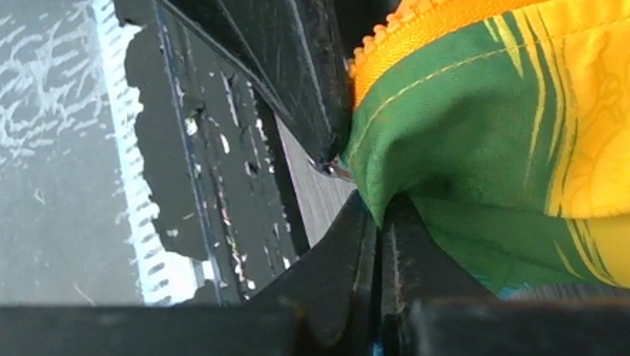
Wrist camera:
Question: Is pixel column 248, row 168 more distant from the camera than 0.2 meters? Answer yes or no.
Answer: yes

